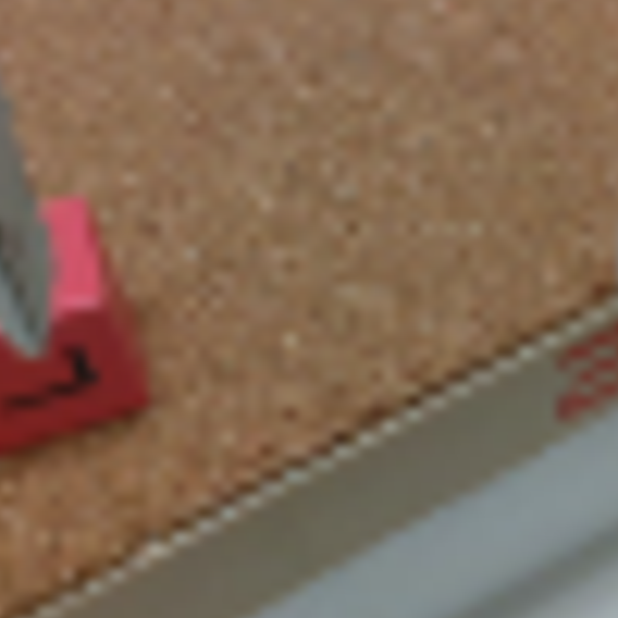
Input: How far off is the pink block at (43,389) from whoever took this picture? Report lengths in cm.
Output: 26.6 cm
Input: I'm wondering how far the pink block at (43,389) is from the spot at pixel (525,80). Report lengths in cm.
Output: 14.8 cm
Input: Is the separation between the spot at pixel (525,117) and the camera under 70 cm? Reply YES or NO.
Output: YES
